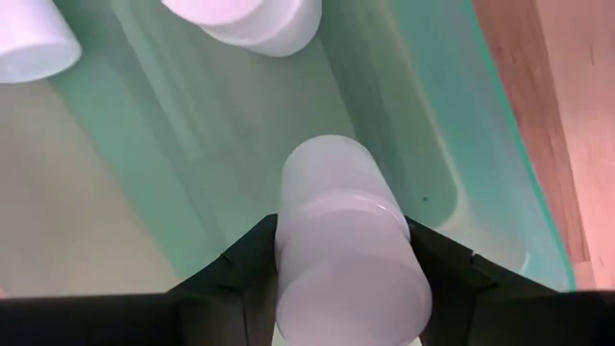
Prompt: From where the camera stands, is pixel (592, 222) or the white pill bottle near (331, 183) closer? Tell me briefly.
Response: The white pill bottle near (331, 183), I think.

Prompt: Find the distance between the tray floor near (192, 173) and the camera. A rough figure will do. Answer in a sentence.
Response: The tray floor near (192, 173) sits about 0.17 meters away.

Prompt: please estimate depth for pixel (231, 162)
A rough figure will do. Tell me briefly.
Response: Around 0.16 meters.

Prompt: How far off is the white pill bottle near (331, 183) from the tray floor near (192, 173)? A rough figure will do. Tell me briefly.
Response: Roughly 0.11 meters.

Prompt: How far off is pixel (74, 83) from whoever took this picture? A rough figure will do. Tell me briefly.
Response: 0.16 meters from the camera.

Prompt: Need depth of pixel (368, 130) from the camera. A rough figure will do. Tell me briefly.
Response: Somewhere near 0.15 meters.

